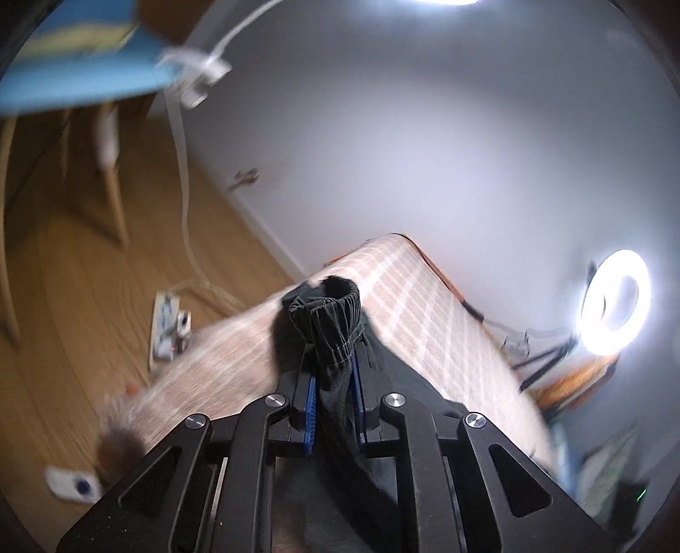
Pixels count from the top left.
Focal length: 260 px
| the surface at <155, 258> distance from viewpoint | 0.497 m. |
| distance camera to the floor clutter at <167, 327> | 0.408 m. |
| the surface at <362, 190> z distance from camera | 0.609 m. |
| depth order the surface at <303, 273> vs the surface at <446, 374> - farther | The surface at <303, 273>. |
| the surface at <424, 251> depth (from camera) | 0.583 m. |
